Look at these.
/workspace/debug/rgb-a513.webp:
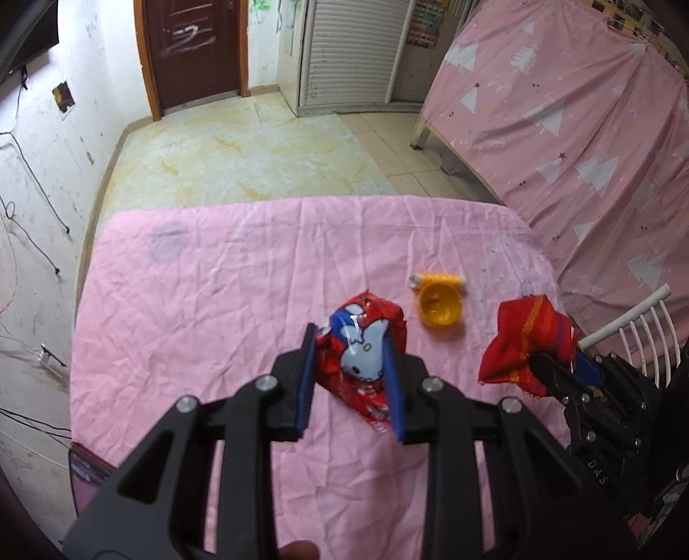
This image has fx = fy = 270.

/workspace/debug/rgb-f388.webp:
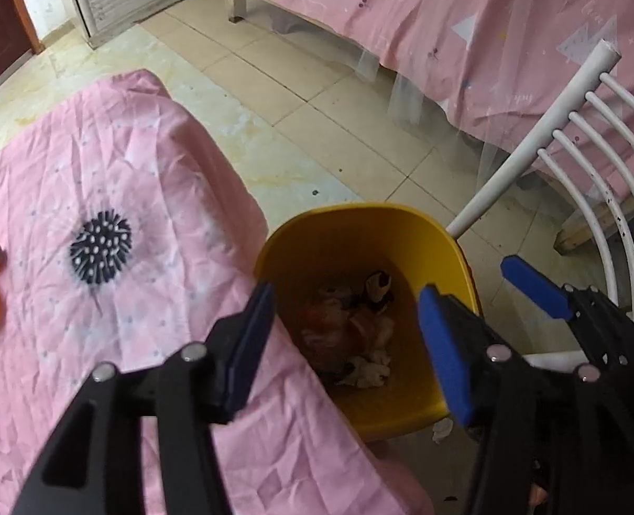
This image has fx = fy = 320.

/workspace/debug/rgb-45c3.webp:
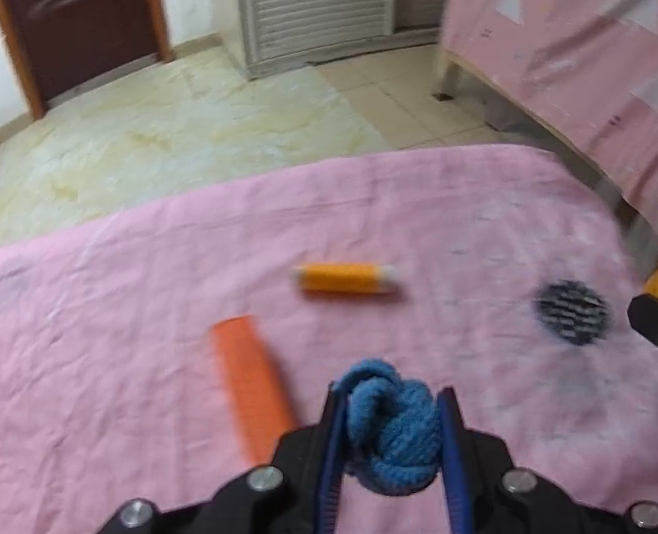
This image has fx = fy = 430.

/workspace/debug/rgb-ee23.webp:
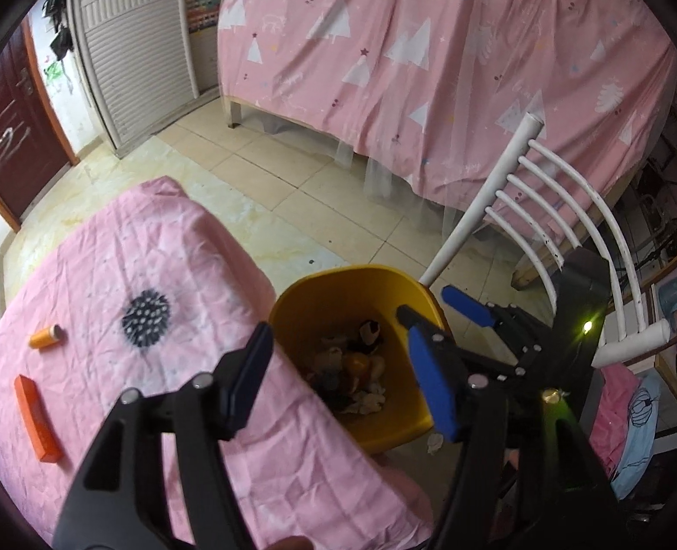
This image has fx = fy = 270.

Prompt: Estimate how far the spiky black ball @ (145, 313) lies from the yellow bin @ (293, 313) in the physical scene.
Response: 19.9 centimetres.

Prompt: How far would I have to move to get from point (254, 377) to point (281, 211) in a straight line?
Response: 115.9 centimetres.

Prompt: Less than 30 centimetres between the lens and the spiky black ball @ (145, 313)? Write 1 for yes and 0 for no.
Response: 1

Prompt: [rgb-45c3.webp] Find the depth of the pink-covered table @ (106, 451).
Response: 19.6 centimetres.

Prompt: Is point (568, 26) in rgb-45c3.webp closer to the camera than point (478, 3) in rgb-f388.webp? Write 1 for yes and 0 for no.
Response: 0

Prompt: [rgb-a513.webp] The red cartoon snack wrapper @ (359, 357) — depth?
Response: 10.4 centimetres.

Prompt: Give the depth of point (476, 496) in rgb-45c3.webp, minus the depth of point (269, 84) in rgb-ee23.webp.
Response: -98.6 centimetres.

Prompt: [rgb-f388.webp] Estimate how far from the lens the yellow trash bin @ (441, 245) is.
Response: 32.6 centimetres.

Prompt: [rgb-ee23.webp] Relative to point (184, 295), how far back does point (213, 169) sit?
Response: 109.3 centimetres.

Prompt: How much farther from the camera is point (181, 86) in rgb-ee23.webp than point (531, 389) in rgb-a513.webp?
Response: 121.2 centimetres.

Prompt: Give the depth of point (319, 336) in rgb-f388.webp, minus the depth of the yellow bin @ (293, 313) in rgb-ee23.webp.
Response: 10.2 centimetres.

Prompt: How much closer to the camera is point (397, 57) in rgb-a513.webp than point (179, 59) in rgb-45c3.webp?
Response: 64.1 centimetres.

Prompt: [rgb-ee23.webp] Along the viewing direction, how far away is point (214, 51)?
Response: 135.4 centimetres.

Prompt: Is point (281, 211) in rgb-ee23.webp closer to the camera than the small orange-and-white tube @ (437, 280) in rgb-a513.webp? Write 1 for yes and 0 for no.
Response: 0

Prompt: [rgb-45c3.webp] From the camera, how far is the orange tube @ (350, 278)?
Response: 24.2 centimetres.

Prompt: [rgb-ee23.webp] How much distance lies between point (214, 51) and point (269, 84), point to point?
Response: 104.1 centimetres.

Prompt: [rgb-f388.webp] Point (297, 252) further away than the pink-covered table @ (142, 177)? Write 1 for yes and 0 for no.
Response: 1

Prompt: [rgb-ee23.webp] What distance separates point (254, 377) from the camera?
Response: 9.3 centimetres.

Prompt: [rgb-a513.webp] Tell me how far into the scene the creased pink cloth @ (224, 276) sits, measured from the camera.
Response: 22.0 centimetres.

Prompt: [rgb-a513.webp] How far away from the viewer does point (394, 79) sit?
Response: 167.3 centimetres.

